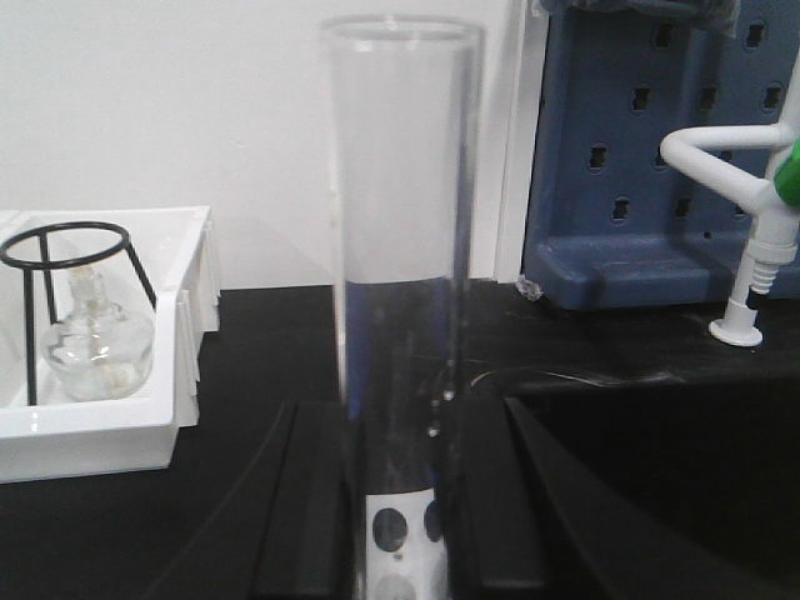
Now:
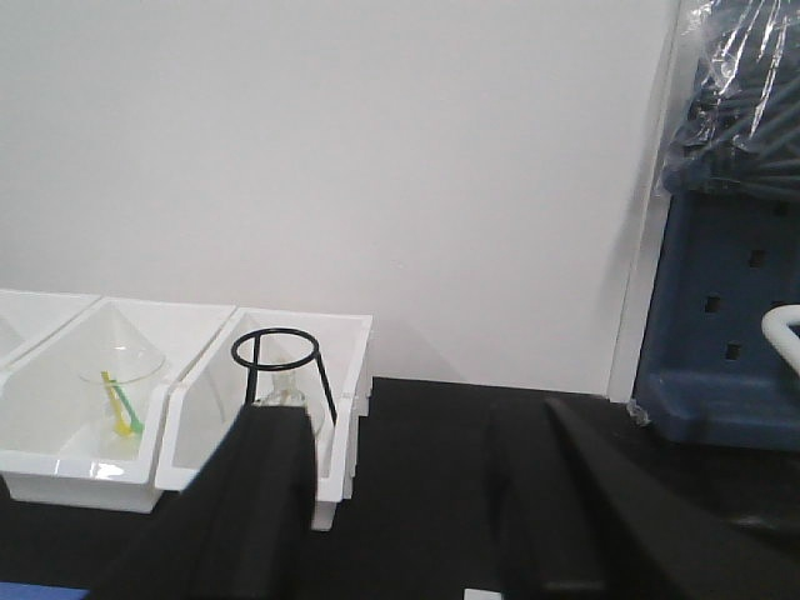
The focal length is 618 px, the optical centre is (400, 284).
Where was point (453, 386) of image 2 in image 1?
[322, 289]
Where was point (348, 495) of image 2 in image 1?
[189, 420]
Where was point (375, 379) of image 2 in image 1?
[226, 291]
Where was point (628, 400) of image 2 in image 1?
[516, 278]
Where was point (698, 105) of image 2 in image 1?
out of view
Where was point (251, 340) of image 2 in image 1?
[33, 240]
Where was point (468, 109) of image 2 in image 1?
out of view
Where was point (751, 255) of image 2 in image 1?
[635, 94]
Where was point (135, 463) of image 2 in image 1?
out of view
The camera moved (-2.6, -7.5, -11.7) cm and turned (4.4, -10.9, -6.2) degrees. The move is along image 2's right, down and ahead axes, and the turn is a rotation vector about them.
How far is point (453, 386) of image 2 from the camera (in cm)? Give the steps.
In image 1: (322, 289)
Lens distortion: small
With the camera's turn undone = (322, 289) rotated by (-4.4, 10.9, 6.2) degrees = (437, 334)
Shift in y = 334 - 386 = -52 px
Pixels from centre = 334 - 284 = 50 px
Depth = (focal length * move down - pixels from centre * move ahead) / shift = (618 * (-7.5) - 50 * (-11.7)) / (-52) = (-4635 - (-585)) / (-52) = -4050 / (-52) = 77.9 cm
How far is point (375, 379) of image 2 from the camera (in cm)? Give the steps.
In image 1: (226, 291)
Lens distortion: small
With the camera's turn undone = (226, 291) rotated by (-4.4, 10.9, 6.2) degrees = (345, 326)
Shift in y = 326 - 379 = -53 px
Pixels from centre = 326 - 284 = 42 px
Depth = (focal length * move down - pixels from centre * move ahead) / shift = (618 * (-7.5) - 42 * (-11.7)) / (-53) = (-4635 - (-491.4)) / (-53) = -4143.6 / (-53) = 78.2 cm
